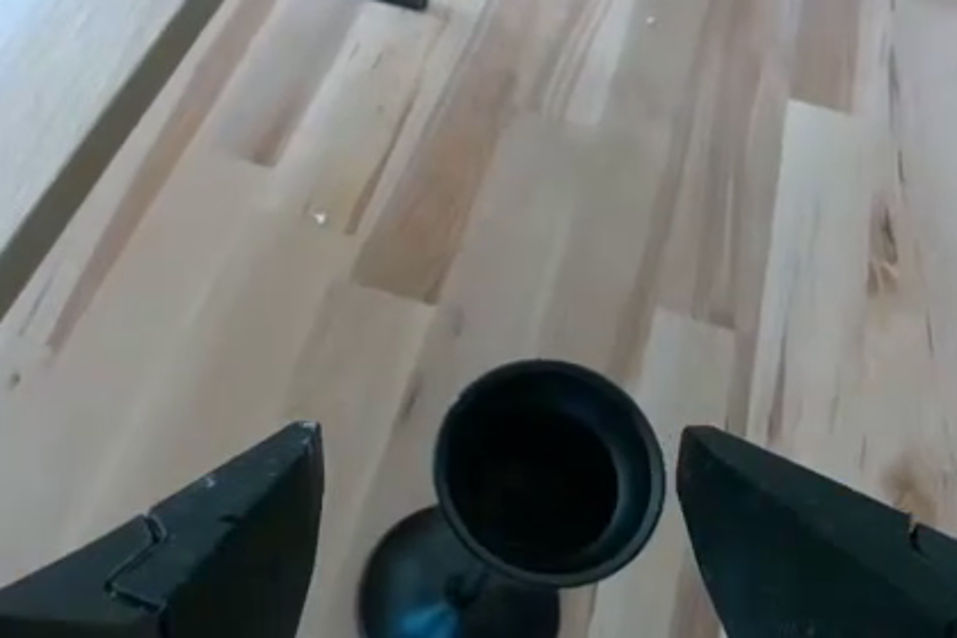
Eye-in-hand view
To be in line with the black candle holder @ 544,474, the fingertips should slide 0.3 inches right.
